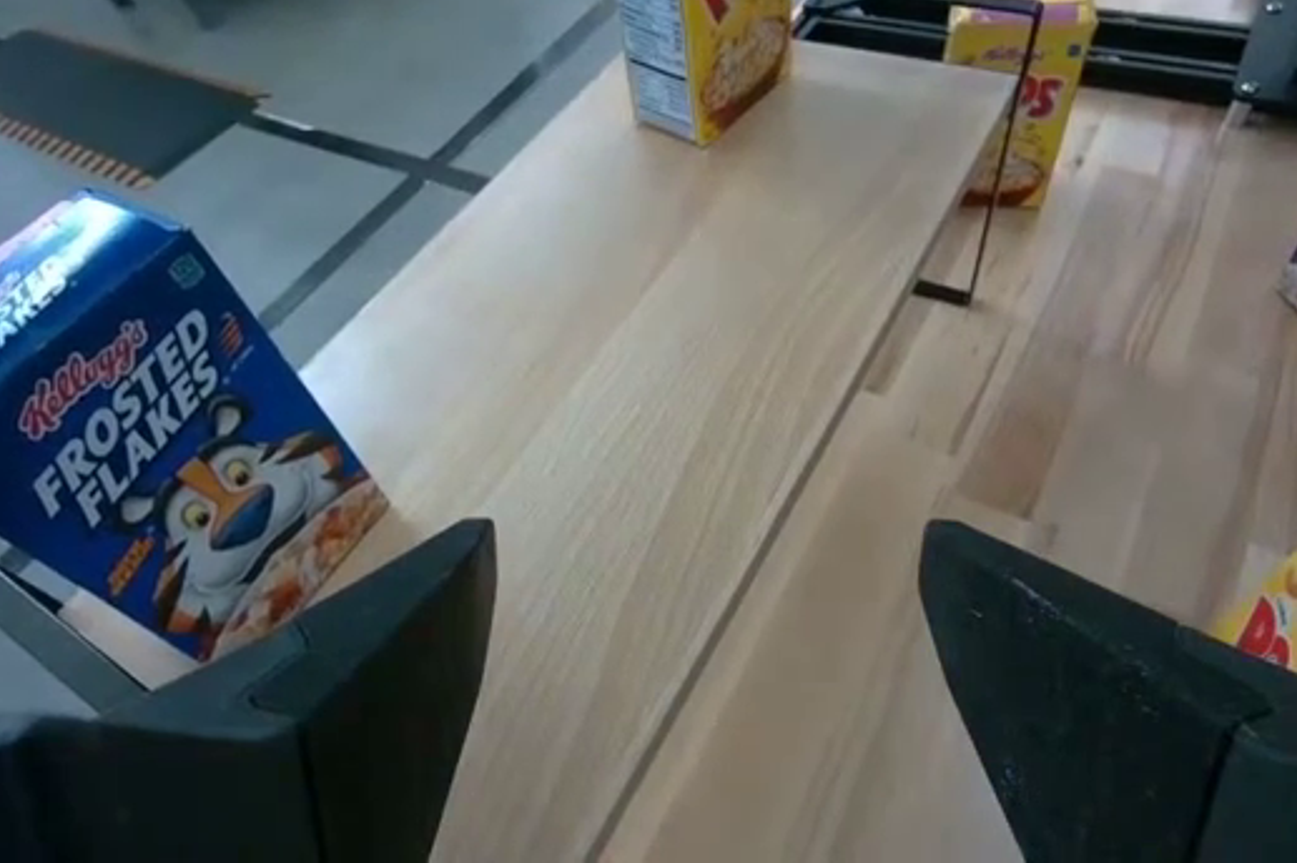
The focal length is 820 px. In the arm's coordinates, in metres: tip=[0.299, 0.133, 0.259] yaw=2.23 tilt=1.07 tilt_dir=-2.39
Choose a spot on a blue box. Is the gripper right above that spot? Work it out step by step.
Blue box: pixel (114, 450)
Spot straight below the gripper: (768, 812)
Offset right in the picture ≈ -0.139 m
Offset up in the picture ≈ 0.058 m
Picture right, in the arm's axes = (cos(yaw), sin(yaw)) = (cos(2.23), sin(2.23)) = (-0.612, 0.790)
Picture up, in the arm's axes = (-sin(yaw), cos(yaw)) = (-0.790, -0.612)
Move = offset right × picture right + offset up × picture up = -0.139 × (-0.612, 0.790) + 0.058 × (-0.790, -0.612) = (0.039, -0.145) m
New position = tip + move = (0.299, 0.133) + (0.039, -0.145) = (0.338, -0.012) m
Distance to move = √(0.039² + (-0.145)²) = 0.150 m
Lined up (within 0.02 m)? 0.150 ≥ 0.02, so no
